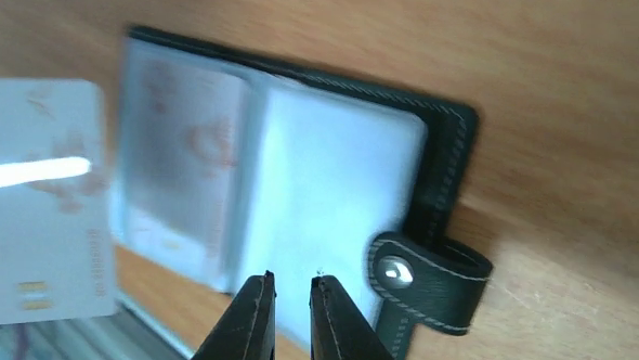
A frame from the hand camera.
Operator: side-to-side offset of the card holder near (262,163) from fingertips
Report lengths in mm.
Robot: 11 millimeters left
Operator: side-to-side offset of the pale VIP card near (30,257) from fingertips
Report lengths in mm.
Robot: 85 millimeters left
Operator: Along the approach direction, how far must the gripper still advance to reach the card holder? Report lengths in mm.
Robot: 67 millimeters
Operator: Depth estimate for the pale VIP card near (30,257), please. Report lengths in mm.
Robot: 137 millimeters
